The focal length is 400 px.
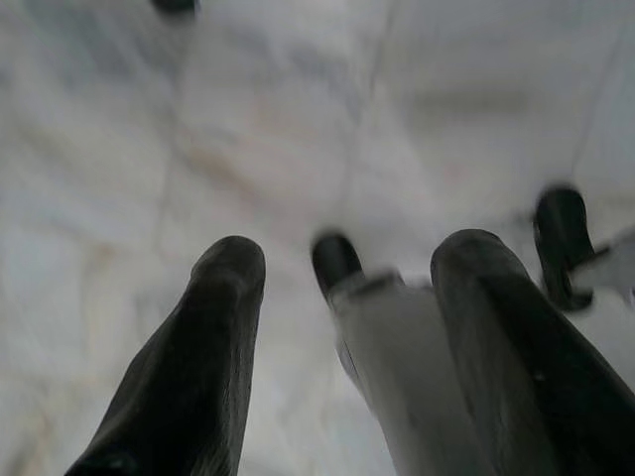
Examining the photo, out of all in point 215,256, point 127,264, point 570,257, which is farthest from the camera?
point 127,264

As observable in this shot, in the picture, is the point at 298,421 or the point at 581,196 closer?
the point at 581,196

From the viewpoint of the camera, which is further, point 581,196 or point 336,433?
point 336,433

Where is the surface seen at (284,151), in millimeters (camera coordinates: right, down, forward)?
(-50, -134, 593)

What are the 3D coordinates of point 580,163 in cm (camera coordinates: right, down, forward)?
(38.9, -11.6, 58.3)

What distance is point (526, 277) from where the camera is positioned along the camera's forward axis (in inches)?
3.06

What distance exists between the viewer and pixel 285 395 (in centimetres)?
64.7

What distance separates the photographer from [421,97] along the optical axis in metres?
0.580

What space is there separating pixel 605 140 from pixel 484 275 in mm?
649

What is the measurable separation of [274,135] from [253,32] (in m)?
0.152

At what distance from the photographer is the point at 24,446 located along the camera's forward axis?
682 millimetres

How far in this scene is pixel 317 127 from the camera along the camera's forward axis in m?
0.591

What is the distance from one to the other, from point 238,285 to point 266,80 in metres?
0.565

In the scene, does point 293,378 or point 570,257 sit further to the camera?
point 293,378

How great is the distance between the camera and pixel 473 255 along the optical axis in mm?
88

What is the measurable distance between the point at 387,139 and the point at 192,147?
293 mm

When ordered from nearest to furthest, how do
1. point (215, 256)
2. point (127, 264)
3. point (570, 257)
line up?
point (215, 256), point (570, 257), point (127, 264)

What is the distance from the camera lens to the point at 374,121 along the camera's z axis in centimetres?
58.8

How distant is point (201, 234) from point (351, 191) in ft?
0.783

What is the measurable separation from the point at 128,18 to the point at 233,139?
239mm

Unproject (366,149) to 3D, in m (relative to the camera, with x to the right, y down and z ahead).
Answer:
(0.073, -0.137, 0.594)

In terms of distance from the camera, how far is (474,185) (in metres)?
0.595

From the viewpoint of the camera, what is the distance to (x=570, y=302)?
54.7 centimetres
